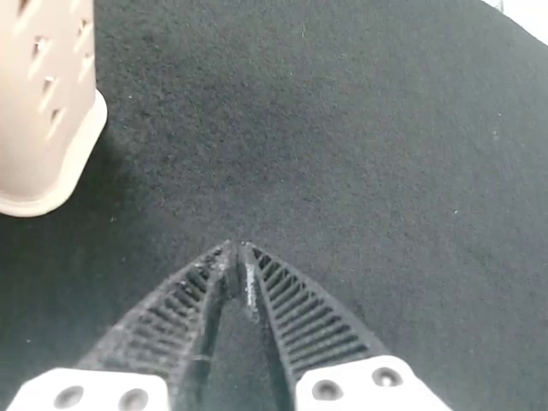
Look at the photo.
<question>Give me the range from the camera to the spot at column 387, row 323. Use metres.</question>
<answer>about 0.228 metres</answer>
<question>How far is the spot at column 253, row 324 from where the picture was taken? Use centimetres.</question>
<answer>about 20.2 centimetres</answer>
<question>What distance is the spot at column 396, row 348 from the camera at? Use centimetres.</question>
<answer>about 22.4 centimetres</answer>
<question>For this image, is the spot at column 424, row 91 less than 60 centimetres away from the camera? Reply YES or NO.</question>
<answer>YES</answer>
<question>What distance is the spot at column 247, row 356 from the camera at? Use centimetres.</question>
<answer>about 19.5 centimetres</answer>
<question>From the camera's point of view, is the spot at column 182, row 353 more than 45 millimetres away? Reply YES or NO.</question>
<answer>YES</answer>
